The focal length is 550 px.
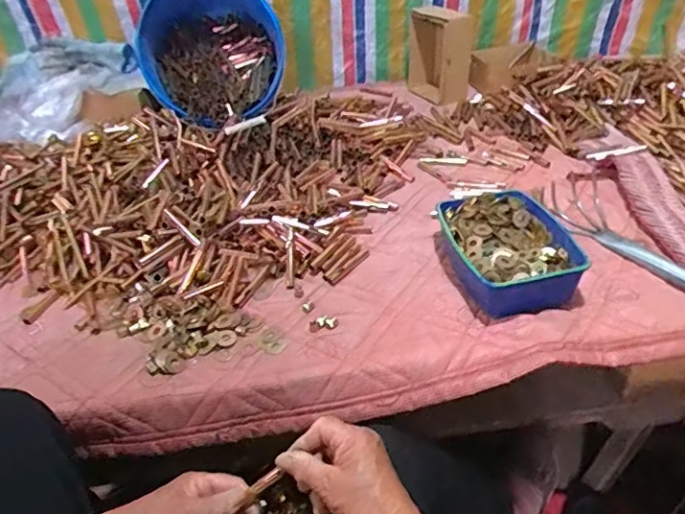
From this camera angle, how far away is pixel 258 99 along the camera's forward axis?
1081 mm

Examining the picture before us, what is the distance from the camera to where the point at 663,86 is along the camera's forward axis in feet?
3.60

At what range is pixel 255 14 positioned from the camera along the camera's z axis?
1.19 m

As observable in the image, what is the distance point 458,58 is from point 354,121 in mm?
300

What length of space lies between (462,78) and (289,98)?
398 mm

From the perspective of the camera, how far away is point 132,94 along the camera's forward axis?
3.844 feet

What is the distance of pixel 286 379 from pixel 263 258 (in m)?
0.21

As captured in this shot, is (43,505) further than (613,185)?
No

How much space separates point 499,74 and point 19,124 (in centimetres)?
99.8

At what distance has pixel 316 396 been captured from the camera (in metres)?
0.63

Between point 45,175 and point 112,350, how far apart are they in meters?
0.41

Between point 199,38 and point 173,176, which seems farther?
point 199,38

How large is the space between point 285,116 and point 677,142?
737 millimetres

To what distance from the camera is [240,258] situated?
2.548 feet

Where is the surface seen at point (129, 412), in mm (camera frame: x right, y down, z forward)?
(-231, 170, 608)

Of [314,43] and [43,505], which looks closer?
[43,505]

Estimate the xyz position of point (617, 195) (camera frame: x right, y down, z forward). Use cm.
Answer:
(44.2, -9.9, 86.4)

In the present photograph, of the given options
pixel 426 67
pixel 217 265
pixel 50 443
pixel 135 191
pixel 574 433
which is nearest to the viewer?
pixel 50 443

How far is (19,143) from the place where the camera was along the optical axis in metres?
1.05

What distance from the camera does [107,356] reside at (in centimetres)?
66.8

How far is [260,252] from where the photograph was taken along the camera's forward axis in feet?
2.59

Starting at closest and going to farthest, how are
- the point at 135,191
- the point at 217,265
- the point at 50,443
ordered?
the point at 50,443 → the point at 217,265 → the point at 135,191

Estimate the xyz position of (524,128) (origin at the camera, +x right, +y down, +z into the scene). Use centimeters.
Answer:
(35.7, -25.3, 106.1)
